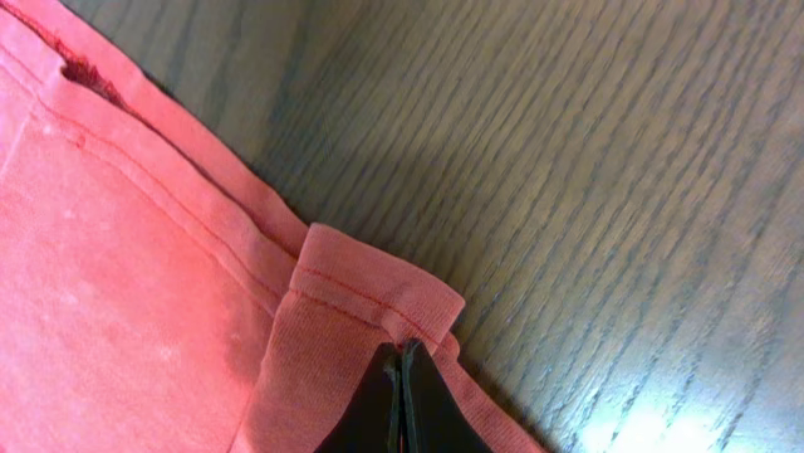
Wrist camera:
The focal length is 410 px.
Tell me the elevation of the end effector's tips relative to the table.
The tips are 2.5 centimetres up.
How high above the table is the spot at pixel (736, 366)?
It's 0.0 centimetres up.
